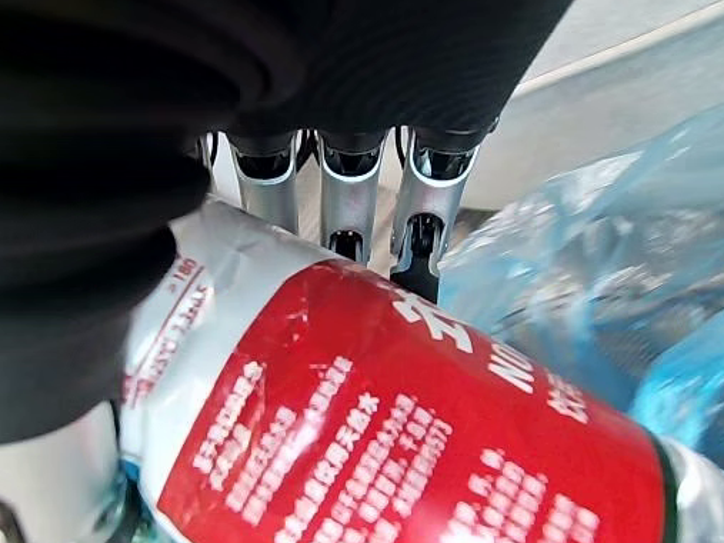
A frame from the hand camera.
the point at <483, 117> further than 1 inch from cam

yes

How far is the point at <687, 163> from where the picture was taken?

It's about 8.2 inches away.

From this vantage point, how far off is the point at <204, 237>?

About 3.4 inches from the camera.

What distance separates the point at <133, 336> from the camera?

The depth is 2.9 inches.

